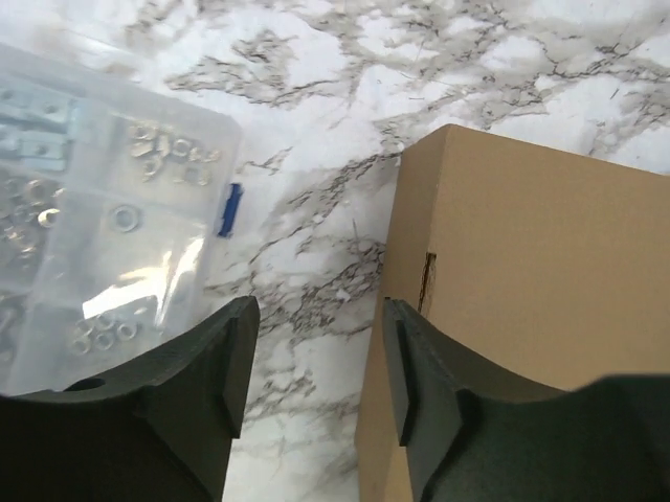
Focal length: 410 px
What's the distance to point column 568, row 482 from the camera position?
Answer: I'd say 3.8 centimeters.
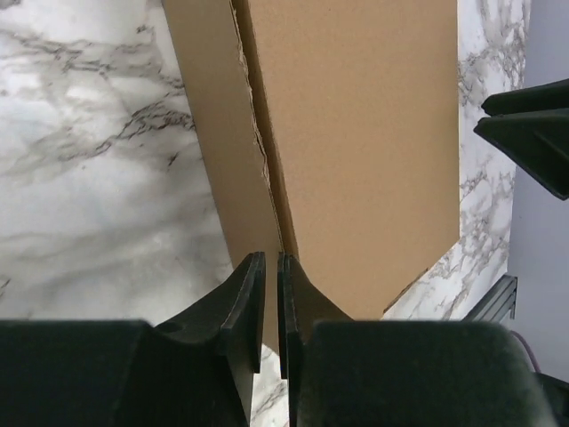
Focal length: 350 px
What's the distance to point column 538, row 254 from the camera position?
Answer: I'd say 63.9 centimeters.
